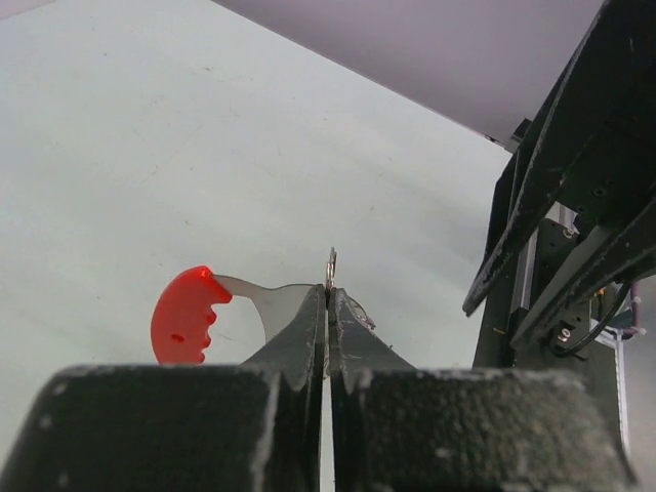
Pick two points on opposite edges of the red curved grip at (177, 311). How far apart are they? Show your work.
Actual size ≈ 2.4 cm
Edges: (157, 302), (208, 326)
Apparent size = √((208 − 157)² + (326 − 302)²) = 56 px
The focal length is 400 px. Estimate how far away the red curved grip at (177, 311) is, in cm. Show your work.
Distance from the camera = focal length × actual size / apparent size = 400 × 2.4 / 56 = 17.1 cm
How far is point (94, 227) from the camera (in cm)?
37.8
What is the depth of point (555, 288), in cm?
16.3
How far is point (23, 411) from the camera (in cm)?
28.2
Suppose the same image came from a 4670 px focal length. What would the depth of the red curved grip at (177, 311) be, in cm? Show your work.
Distance from the camera = focal length × actual size / apparent size = 4670 × 2.4 / 56 = 200.1 cm
